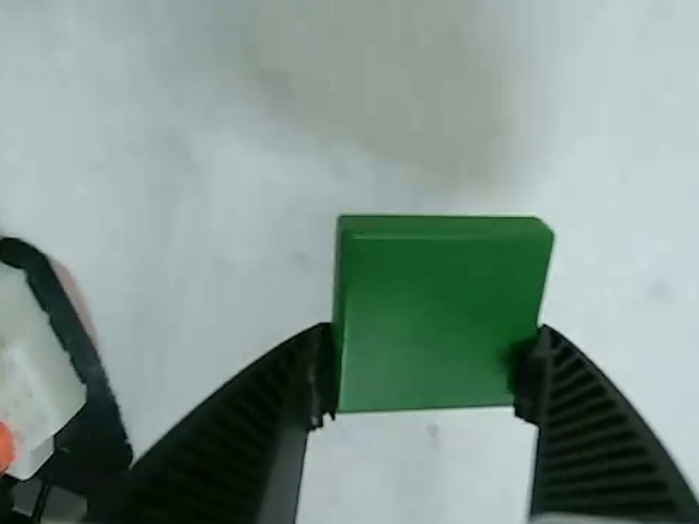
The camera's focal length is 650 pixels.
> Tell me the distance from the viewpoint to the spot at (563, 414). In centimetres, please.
10.2 cm
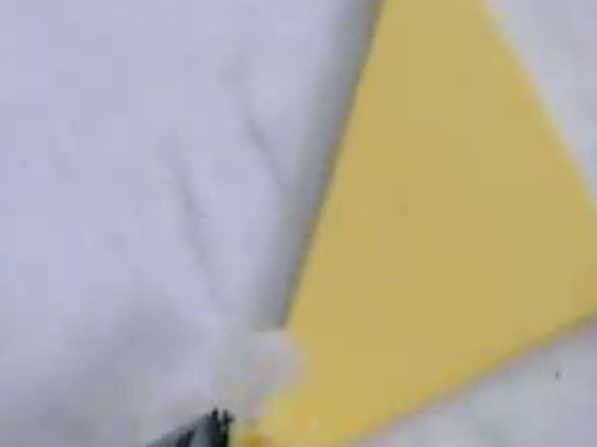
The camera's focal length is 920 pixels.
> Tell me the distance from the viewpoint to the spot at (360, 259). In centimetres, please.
14.3 cm
